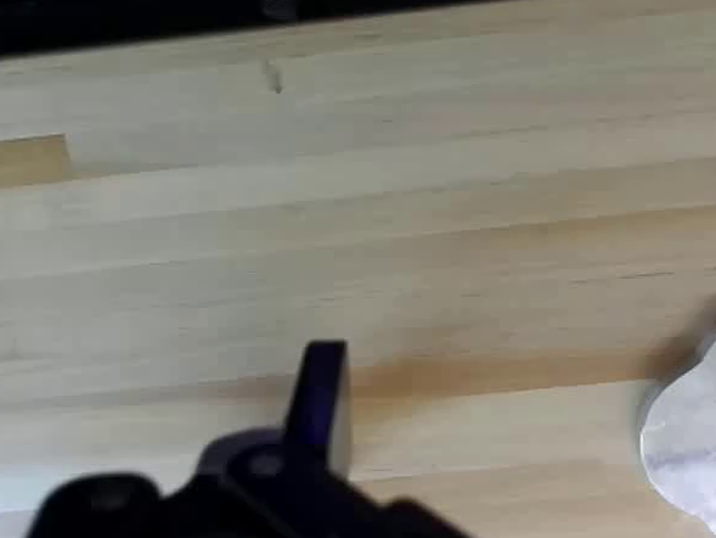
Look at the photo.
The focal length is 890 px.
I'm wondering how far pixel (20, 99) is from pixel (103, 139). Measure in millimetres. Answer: Approx. 61 millimetres.
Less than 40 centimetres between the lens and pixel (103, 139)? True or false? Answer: False.
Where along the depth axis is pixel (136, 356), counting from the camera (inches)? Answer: Approx. 27.4 inches.
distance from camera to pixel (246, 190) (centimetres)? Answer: Approx. 64.5 centimetres.
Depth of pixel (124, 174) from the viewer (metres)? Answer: Approx. 0.649 metres.
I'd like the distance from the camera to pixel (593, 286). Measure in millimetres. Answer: Approx. 645 millimetres.
